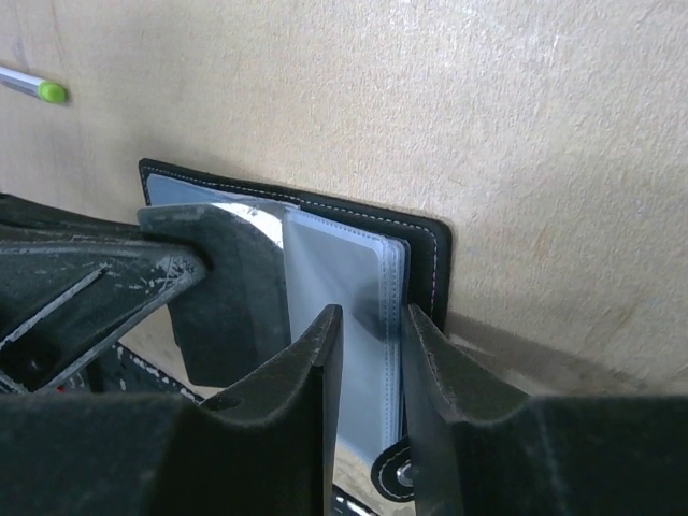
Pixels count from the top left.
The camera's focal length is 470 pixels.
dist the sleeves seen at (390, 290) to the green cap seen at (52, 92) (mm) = 213
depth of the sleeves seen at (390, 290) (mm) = 146
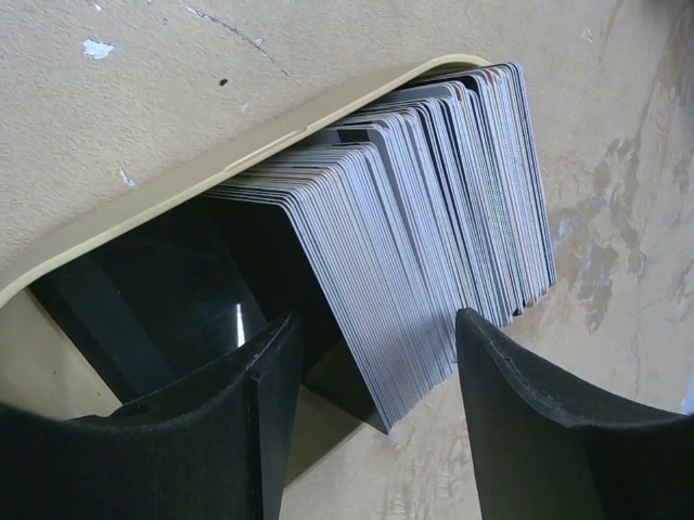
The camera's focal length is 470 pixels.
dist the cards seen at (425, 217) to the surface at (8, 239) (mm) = 119
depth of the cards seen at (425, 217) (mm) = 136
